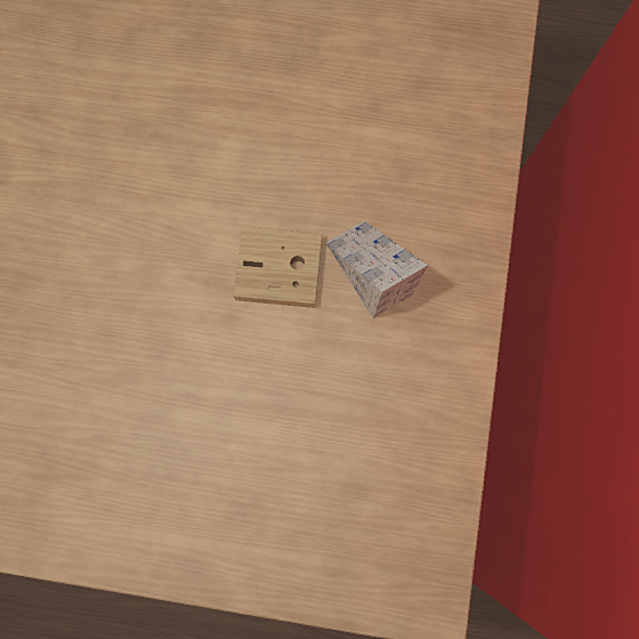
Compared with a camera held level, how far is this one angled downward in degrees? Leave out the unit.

79

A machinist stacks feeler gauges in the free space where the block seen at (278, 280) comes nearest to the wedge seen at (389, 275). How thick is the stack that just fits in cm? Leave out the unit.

0.5

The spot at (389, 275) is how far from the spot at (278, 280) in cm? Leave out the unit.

18.3

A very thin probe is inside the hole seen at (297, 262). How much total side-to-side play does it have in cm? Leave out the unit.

2.1

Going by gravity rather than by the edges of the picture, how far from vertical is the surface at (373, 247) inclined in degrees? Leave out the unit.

39

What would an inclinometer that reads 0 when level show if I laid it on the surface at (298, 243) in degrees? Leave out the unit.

0

